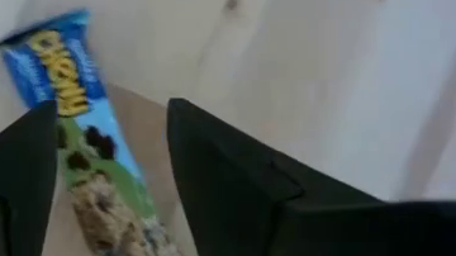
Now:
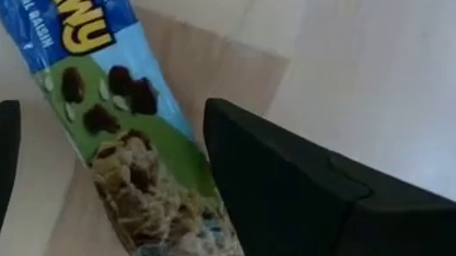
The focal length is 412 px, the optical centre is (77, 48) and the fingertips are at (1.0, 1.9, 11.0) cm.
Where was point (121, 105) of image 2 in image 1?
[92, 152]
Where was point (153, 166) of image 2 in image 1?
[112, 195]
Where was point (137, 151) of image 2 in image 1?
[101, 184]
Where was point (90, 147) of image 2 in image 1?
[70, 179]
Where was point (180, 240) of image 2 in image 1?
[128, 246]
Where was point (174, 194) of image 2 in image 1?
[124, 215]
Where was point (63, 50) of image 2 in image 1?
[56, 113]
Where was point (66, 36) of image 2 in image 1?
[58, 104]
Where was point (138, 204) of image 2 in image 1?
[100, 220]
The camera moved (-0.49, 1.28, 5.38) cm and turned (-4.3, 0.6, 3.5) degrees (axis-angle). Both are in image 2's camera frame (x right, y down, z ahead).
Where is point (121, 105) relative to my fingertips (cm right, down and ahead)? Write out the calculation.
In image 1: (92, 152)
Lens distortion: small
Without the rotation = (92, 152) rotated by (4.3, -0.6, -3.5) degrees = (93, 119)
Parallax in x = 93 - 121 = -28 px
Pixels from centre = 93 - 77 = 16 px
Depth = (focal length * move right - pixels from centre * move ahead) / parallax = (412 * (-0.49) - 16 * 5.38) / (-28) = (-201.88 - 86.08) / (-28) = -287.96 / (-28) = 10.3 cm
Right of the camera = (x - centre x) * depth / focal length = (121 - 77) * 10.3 / 412 = 1.1 cm
Down from the camera = (y - centre y) * depth / focal length = (105 - 48) * 10.3 / 412 = 1.4 cm
Offset = (right, down, depth) - fingertips = (1.1, 1.4, 10.3) - (1.0, 1.9, 11.0) = (0.1, -0.5, -0.7) cm
If I closed now, would that point be between the fingertips? yes
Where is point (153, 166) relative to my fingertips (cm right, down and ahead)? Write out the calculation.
In image 1: (112, 195)
Lens distortion: small
Without the rotation = (112, 195) rotated by (4.3, -0.6, -3.5) degrees = (115, 159)
Parallax in x = 115 - 153 = -38 px
Pixels from centre = 115 - 77 = 38 px
Depth = (focal length * move right - pixels from centre * move ahead) / parallax = (412 * (-0.49) - 38 * 5.38) / (-38) = (-201.88 - 204.44) / (-38) = -406.32 / (-38) = 10.7 cm
Right of the camera = (x - centre x) * depth / focal length = (153 - 77) * 10.7 / 412 = 2.0 cm
Down from the camera = (y - centre y) * depth / focal length = (166 - 48) * 10.7 / 412 = 3.1 cm
Offset = (right, down, depth) - fingertips = (2.0, 3.1, 10.7) - (1.0, 1.9, 11.0) = (1.0, 1.2, -0.3) cm
If I closed now, would that point be between the fingertips? maybe
